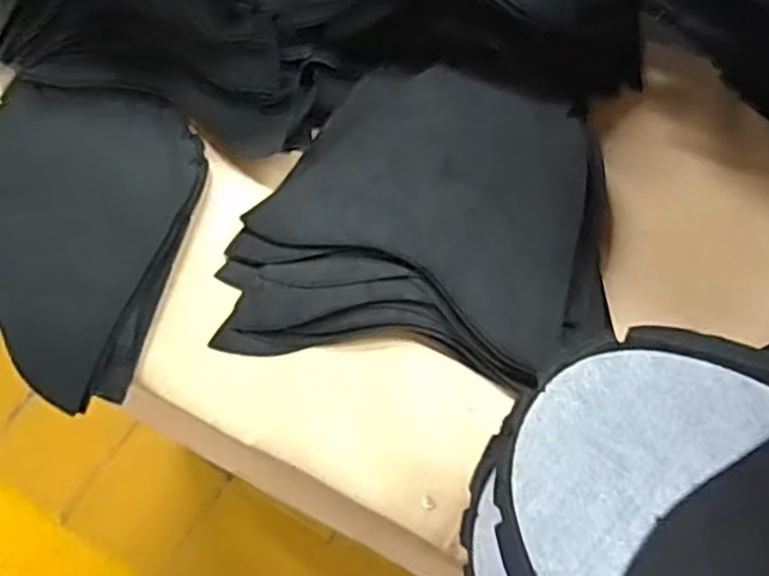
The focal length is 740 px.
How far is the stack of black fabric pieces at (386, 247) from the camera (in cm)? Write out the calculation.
Endpoints: (217, 273), (602, 273)
Physical span ≈ 29.5 cm
Span in the image = 602 - 217 = 385 px
Distance = focal length * physical span / span in the image = 740 * 29.5 / 385 = 56.7 cm
